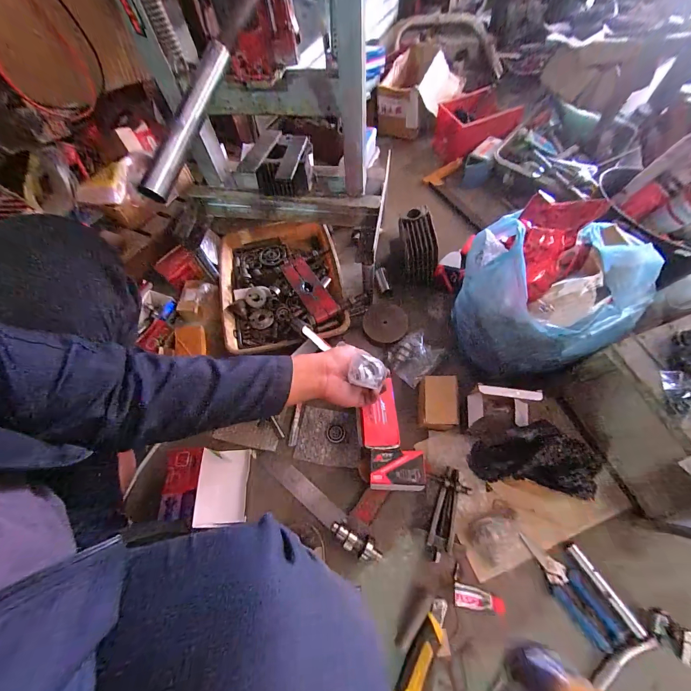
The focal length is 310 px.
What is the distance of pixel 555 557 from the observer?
0.49 meters

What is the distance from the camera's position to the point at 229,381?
390mm

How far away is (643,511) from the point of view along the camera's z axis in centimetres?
48.3

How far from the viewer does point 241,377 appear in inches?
15.62

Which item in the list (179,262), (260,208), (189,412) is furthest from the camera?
(179,262)

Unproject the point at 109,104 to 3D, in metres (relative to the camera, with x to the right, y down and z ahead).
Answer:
(-0.561, -0.573, 0.727)

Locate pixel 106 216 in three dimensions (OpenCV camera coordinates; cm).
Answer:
(-55.6, -29.9, 71.2)

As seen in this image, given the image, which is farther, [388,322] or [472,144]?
[472,144]

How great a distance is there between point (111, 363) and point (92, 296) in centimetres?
44.8

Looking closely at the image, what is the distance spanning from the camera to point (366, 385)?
18.98 inches

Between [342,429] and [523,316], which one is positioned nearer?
[523,316]

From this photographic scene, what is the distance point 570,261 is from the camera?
44.9 centimetres

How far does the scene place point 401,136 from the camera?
1019 millimetres

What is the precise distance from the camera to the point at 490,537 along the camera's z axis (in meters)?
0.48

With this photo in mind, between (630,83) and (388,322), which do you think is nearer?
(388,322)

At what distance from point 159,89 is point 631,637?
1.13 metres

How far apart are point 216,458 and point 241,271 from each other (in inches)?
17.99

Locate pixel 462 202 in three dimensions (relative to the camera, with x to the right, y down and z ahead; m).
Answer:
(0.349, -0.426, 0.910)

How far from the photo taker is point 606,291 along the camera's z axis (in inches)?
16.34

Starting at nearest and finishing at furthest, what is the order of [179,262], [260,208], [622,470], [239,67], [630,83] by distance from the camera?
[239,67] → [622,470] → [260,208] → [179,262] → [630,83]

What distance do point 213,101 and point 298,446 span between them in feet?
2.04

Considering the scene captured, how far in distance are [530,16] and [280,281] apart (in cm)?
145.8

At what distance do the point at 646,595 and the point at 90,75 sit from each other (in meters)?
1.16
